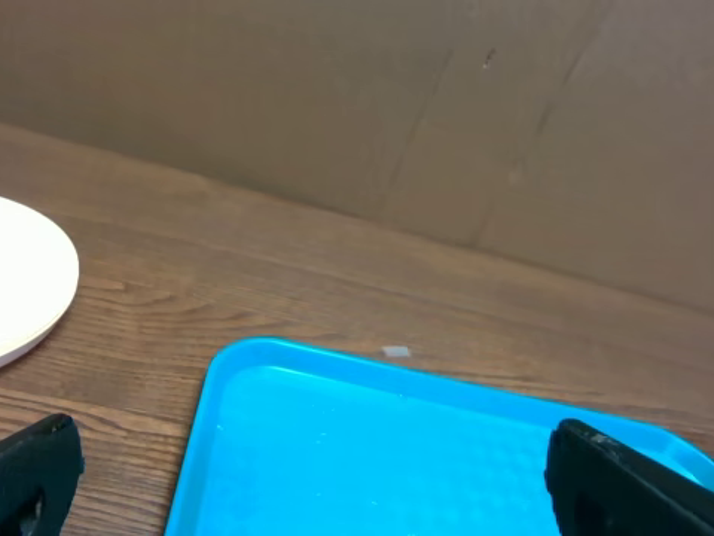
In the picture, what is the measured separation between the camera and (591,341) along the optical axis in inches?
22.06

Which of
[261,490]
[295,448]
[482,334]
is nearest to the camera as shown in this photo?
[261,490]

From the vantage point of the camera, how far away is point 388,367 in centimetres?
36.7

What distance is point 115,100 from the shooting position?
1.741 ft

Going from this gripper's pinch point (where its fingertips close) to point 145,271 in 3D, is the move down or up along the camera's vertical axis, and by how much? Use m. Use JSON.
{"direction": "up", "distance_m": 0.031}

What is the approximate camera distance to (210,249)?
1.475ft

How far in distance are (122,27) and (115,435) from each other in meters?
0.43

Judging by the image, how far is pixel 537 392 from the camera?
0.44 m

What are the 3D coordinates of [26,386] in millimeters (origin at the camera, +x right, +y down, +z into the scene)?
(-190, 68, 260)

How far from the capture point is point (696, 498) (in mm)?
68

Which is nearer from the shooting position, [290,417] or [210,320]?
[290,417]

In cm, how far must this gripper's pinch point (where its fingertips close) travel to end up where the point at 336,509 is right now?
20.0

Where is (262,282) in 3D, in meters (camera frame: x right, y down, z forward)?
(-0.087, 0.013, 0.434)

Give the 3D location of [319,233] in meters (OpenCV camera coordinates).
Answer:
(-0.045, -0.040, 0.558)

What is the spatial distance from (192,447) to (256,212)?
34.1 cm

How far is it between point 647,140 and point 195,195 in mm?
550

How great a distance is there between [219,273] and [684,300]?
0.72m

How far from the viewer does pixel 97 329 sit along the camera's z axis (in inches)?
12.39

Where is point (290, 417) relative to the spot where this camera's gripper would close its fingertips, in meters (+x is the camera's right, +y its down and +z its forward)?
(-0.034, 0.063, 0.216)

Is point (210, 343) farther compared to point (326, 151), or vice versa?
point (326, 151)

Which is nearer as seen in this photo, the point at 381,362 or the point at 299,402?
the point at 299,402

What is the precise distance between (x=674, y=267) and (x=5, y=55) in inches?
35.90

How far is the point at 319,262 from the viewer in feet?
1.63

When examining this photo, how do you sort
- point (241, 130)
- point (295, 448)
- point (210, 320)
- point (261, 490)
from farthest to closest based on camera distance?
1. point (241, 130)
2. point (210, 320)
3. point (295, 448)
4. point (261, 490)

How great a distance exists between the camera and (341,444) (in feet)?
1.01

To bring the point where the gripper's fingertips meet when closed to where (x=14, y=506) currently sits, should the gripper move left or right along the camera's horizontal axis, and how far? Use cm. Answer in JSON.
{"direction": "left", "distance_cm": 4.5}

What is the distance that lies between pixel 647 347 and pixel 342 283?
387mm
